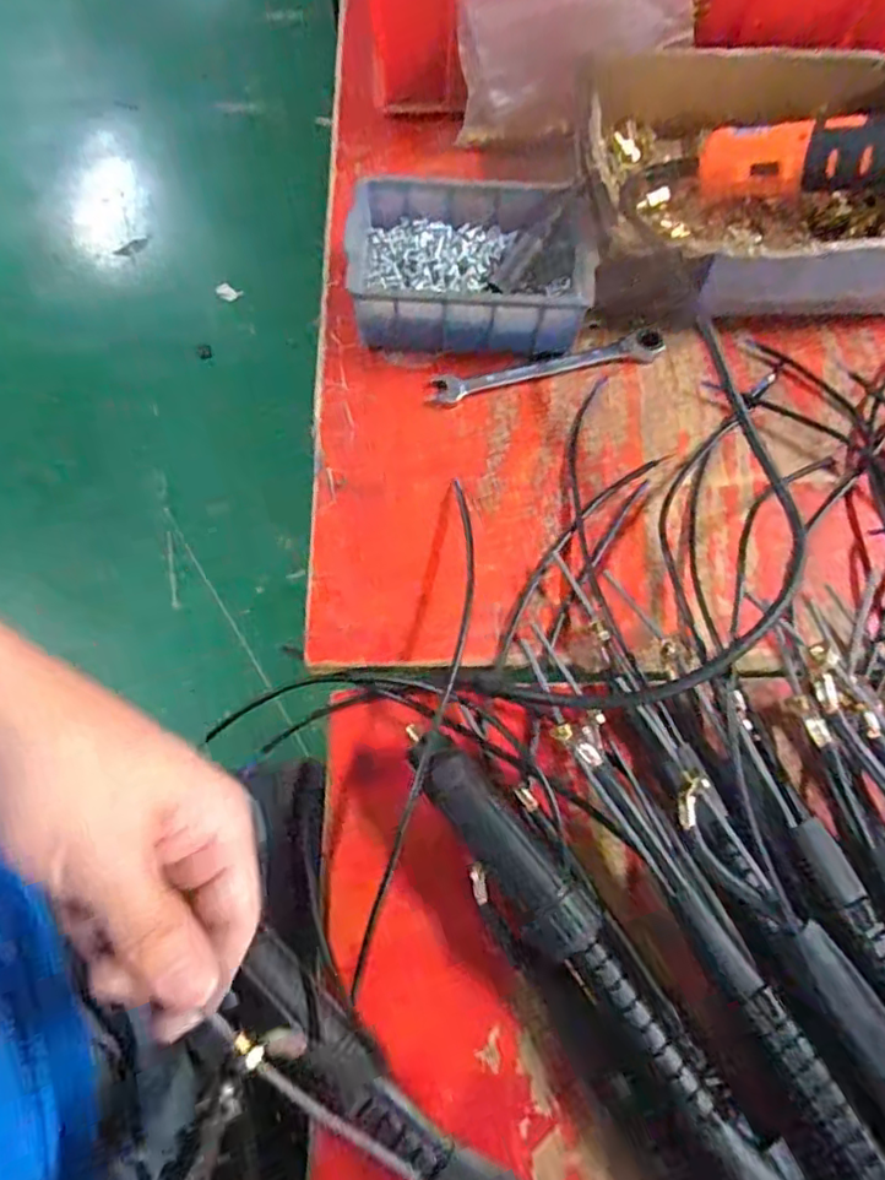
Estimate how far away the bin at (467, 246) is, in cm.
45.3
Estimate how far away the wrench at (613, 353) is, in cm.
45.3
